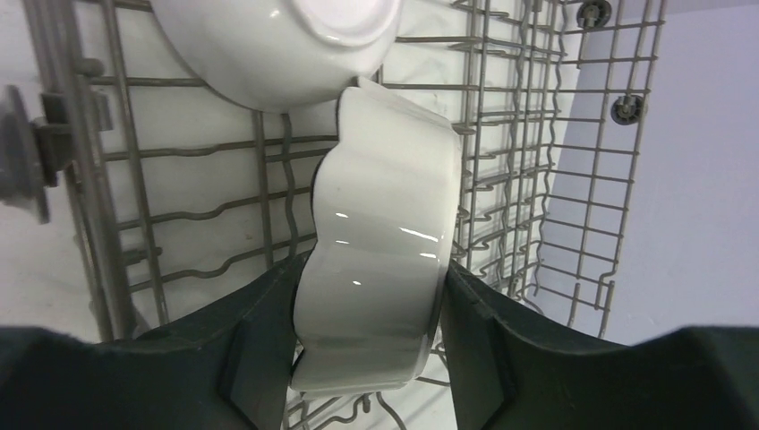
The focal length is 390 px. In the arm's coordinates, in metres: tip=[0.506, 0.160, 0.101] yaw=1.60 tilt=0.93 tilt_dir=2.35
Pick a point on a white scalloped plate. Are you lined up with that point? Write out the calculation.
White scalloped plate: pixel (385, 225)
Spot straight below the gripper: (368, 261)
Offset right in the image ≈ -0.010 m (measured parallel to the ground, though from here the point appears right of the landing spot)
Offset up in the image ≈ 0.022 m
Image right, in the arm's axes = (cos(yaw), sin(yaw)) = (cos(1.60), sin(1.60)) = (-0.029, 1.000)
Image up, in the arm's axes = (-sin(yaw), cos(yaw)) = (-1.000, -0.029)
Move = offset right * image right + offset up * image up = -0.010 * (-0.029, 1.000) + 0.022 * (-1.000, -0.029) = (-0.022, -0.011) m
New position = tip + move = (0.506, 0.160) + (-0.022, -0.011) = (0.484, 0.149) m
Length of the move = sqrt((-0.022)^2 + (-0.011)^2) = 0.025 m
Lined up (within 0.02 m)? 0.025 >= 0.02, so no
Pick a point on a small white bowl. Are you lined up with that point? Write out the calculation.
Small white bowl: pixel (278, 46)
Spot straight below the gripper: (368, 261)
Offset right in the image ≈ -0.014 m
Offset up in the image ≈ 0.078 m
Image right, in the arm's axes = (cos(yaw), sin(yaw)) = (cos(1.60), sin(1.60)) = (-0.029, 1.000)
Image up, in the arm's axes = (-sin(yaw), cos(yaw)) = (-1.000, -0.029)
Move = offset right * image right + offset up * image up = -0.014 * (-0.029, 1.000) + 0.078 * (-1.000, -0.029) = (-0.078, -0.016) m
New position = tip + move = (0.506, 0.160) + (-0.078, -0.016) = (0.428, 0.144) m
Length of the move = sqrt((-0.078)^2 + (-0.016)^2) = 0.080 m
Lined up (within 0.02 m)? 0.080 >= 0.02, so no
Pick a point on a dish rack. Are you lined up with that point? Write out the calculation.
Dish rack: pixel (537, 134)
Spot straight below the gripper: (368, 261)
Offset right in the image ≈ 0.325 m
Offset up in the image ≈ 0.023 m
Image right, in the arm's axes = (cos(yaw), sin(yaw)) = (cos(1.60), sin(1.60)) = (-0.029, 1.000)
Image up, in the arm's axes = (-sin(yaw), cos(yaw)) = (-1.000, -0.029)
Move = offset right * image right + offset up * image up = 0.325 * (-0.029, 1.000) + 0.023 * (-1.000, -0.029) = (-0.032, 0.324) m
New position = tip + move = (0.506, 0.160) + (-0.032, 0.324) = (0.474, 0.484) m
Length of the move = sqrt((-0.032)^2 + 0.324^2) = 0.326 m
Lined up (within 0.02 m)? 0.326 >= 0.02, so no
